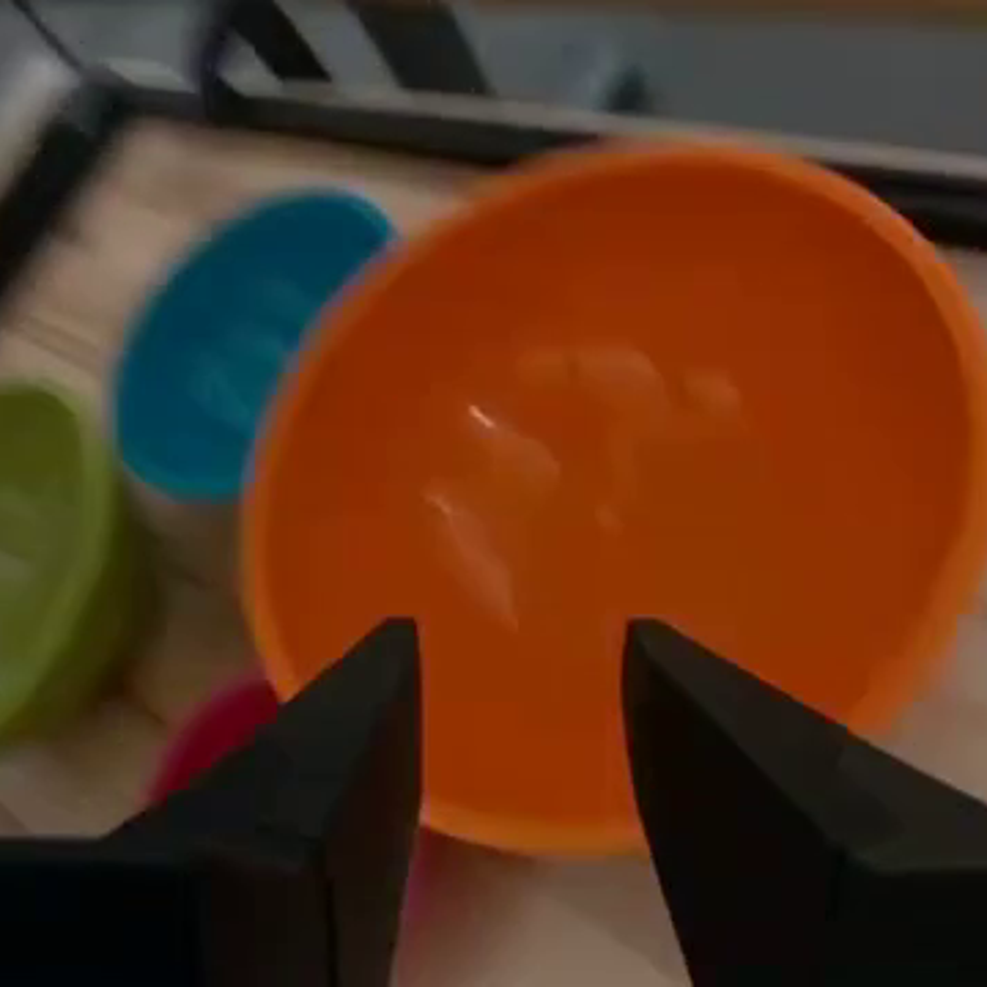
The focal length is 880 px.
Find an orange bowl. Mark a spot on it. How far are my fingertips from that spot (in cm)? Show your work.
Where the fingertips would meet: at (516, 647), depth ≈ 10.9 cm
Orange bowl: at (620, 470), depth ≈ 31.5 cm
Ahead = object depth - fingertip depth = 31.5 - 10.9 = 20.6 cm
Right of the fingertips ≈ 5.7 cm
Down from the fingertips ≈ -2.8 cm
Total distance = √(ahead² + right² + down²) = √(20.6² + 5.7² + (-2.8)²) = 21.6 cm
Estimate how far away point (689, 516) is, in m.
0.299
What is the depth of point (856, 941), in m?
0.056
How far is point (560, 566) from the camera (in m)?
0.314
